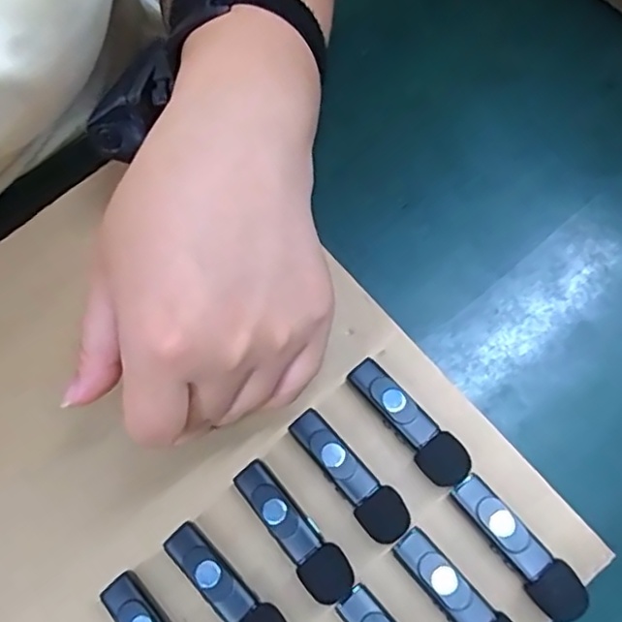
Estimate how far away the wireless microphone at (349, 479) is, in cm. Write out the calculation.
Edges: (302, 415), (402, 536)
Actual span across the line of sight ≈ 6.8 cm
Span in the image = √((402 - 302)² + (536 - 415)²) = 157 px
Focal length ≈ 620 px
Distance from the camera = focal length · actual span / span in the image = 620 · 6.8 / 157 = 26.9 cm
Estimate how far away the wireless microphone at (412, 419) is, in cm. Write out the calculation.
Edges: (353, 369), (464, 479)
Actual span across the line of sight ≈ 6.9 cm
Span in the image = √((464 - 353)² + (479 - 369)²) = 156 px
Distance from the camera = focal length · actual span / span in the image = 620 · 6.9 / 156 = 27.4 cm
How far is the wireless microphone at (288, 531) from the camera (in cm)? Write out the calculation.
Edges: (249, 465), (345, 599)
Actual span across the line of sight ≈ 6.9 cm
Span in the image = √((345 - 249)² + (599 - 465)²) = 165 px
Distance from the camera = focal length · actual span / span in the image = 620 · 6.9 / 165 = 25.9 cm
